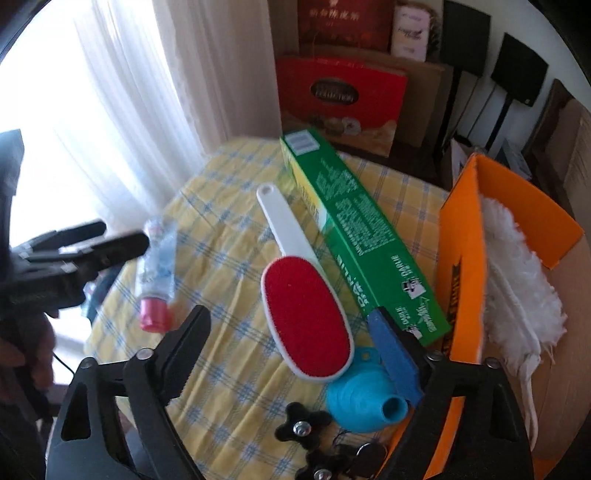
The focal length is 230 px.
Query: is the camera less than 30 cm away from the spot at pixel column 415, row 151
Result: no
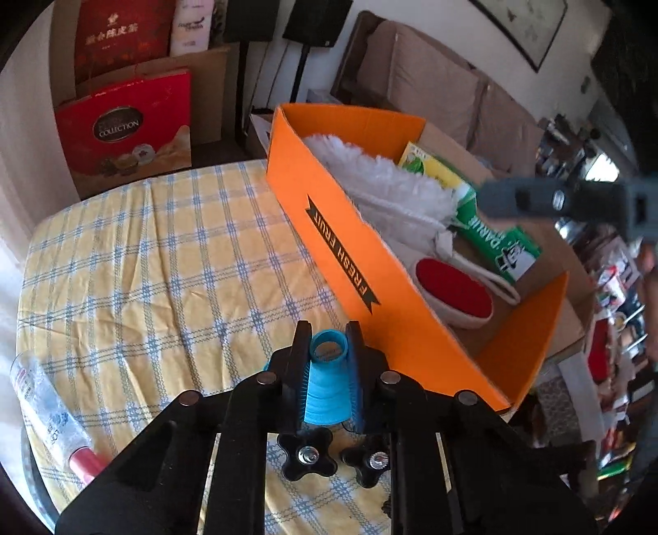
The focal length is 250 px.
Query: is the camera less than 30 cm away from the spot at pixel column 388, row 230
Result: yes
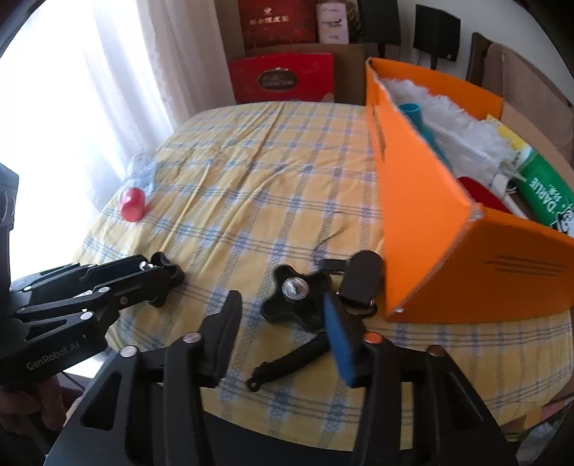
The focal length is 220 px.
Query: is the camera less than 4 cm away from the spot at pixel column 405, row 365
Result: no
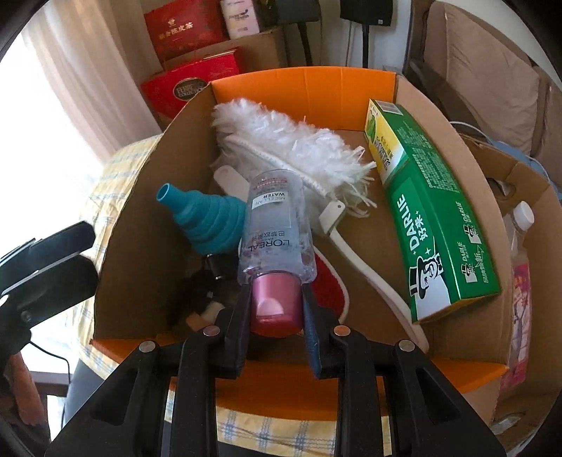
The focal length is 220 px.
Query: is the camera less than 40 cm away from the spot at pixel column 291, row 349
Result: yes
